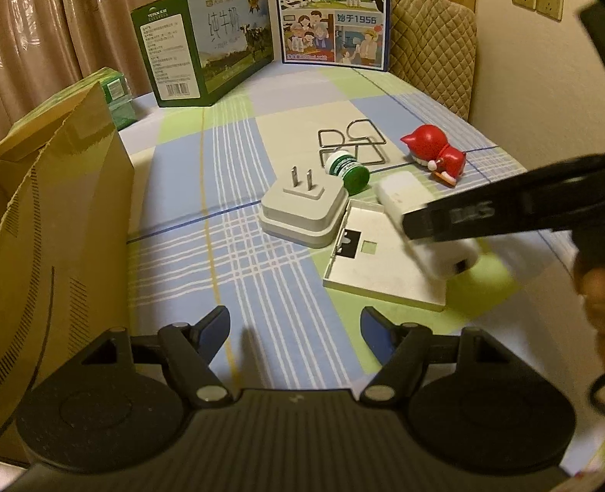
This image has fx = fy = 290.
Prompt: At what distance from the camera does point column 215, row 164 appear? Measure in mm. Answer in JSON.
Response: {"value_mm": 308}

Prompt: Check whether the distance from the camera to point column 442, row 31 exceeds 1000 mm. Answer in JSON.
Response: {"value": false}

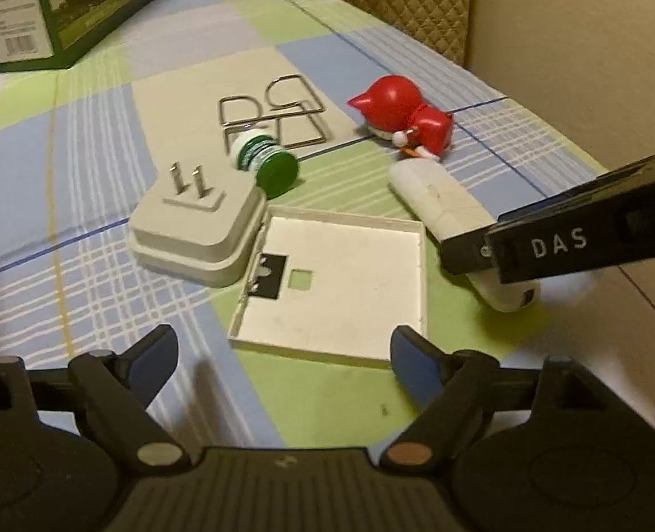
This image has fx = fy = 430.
Prompt: At what distance from the camera does point column 62, row 141 appear? Measure in mm. Answer in JSON.
Response: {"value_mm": 279}

Prompt: Check whether the distance from the camera to point column 266, row 412 exceeds 300 mm. Answer in JSON.
Response: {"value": false}

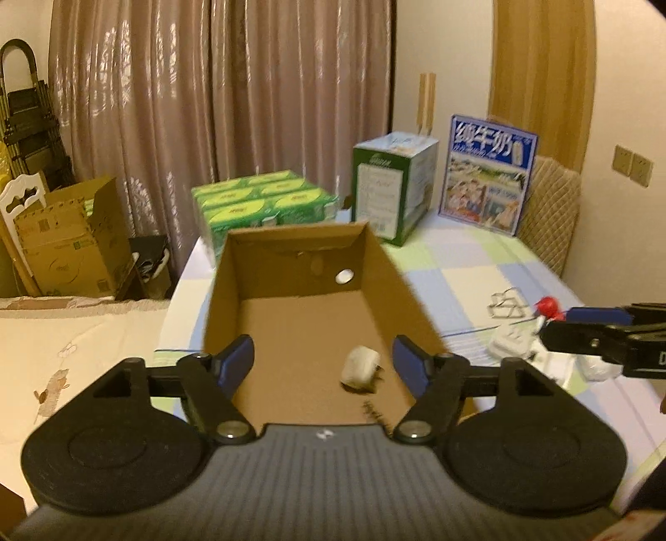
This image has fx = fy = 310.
Prompt: At what distance from the camera does point column 562, row 259 appear? Measure in mm. Answer in JSON.
Response: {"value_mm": 912}

Prompt: Check whether the distance from the camera to point column 318, row 295 exceeds 1000 mm. Answer in JSON.
Response: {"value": false}

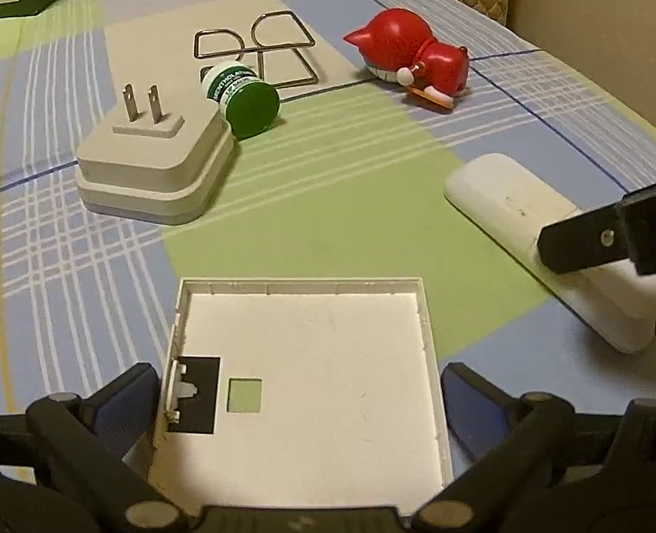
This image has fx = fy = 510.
Prompt: At what distance from the camera does point column 329, row 161 appear? Measure in mm. Answer in JSON.
Response: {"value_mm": 241}

Prompt: Check whether the distance from the camera to point column 389, row 274 exceeds 100 mm. Answer in JSON.
Response: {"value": true}

